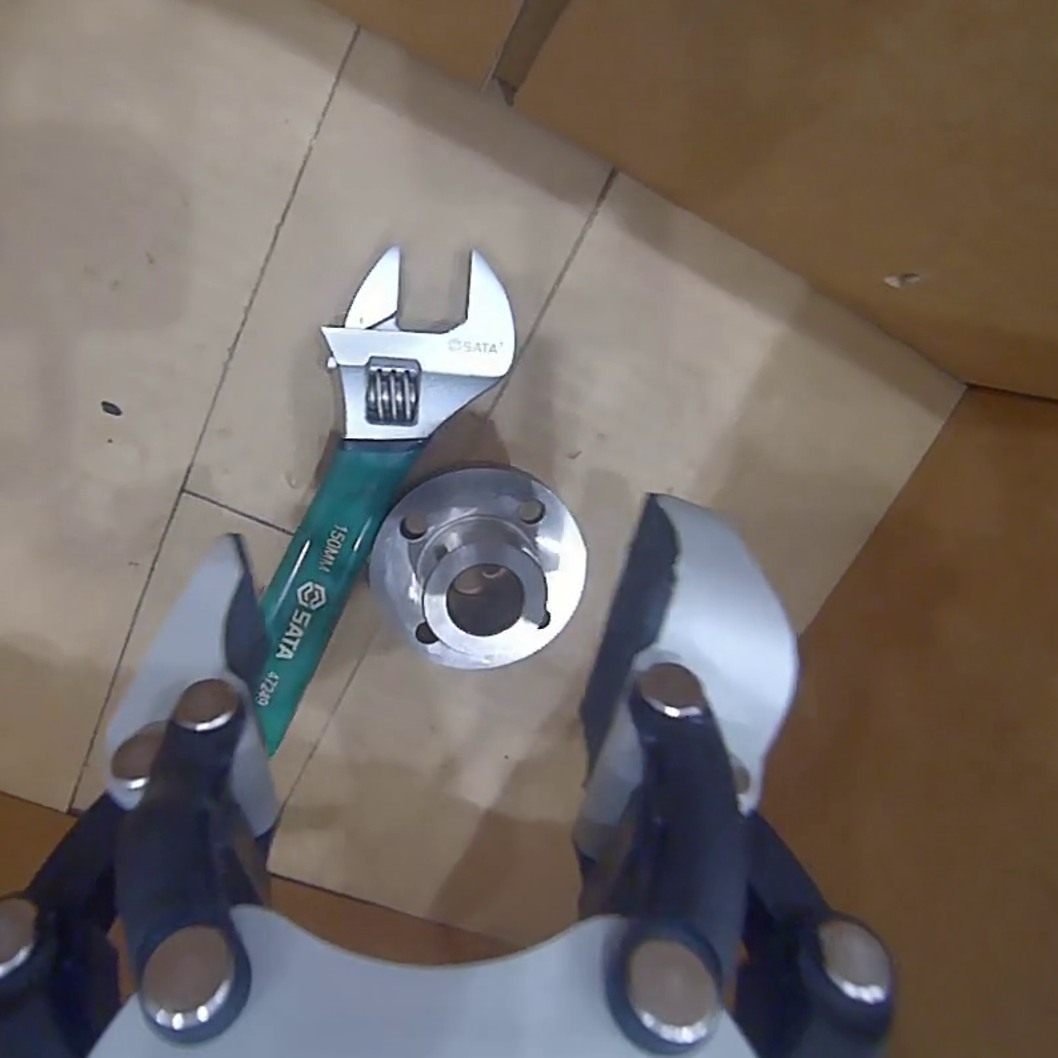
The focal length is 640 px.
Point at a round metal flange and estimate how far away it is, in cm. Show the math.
Location: (481, 630)
Edge pixels: (407, 639), (553, 493)
Apparent size = √((553 - 407)² + (639 - 493)²) = 206 px
Actual size ≈ 5.2 cm
Distance from the camera = focal length · actual size / apparent size = 640 · 5.2 / 206 = 16.2 cm
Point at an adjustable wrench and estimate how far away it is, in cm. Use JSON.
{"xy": [348, 519], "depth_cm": 15.6}
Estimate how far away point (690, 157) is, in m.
0.119
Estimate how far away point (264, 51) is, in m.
0.131
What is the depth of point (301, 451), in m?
0.161
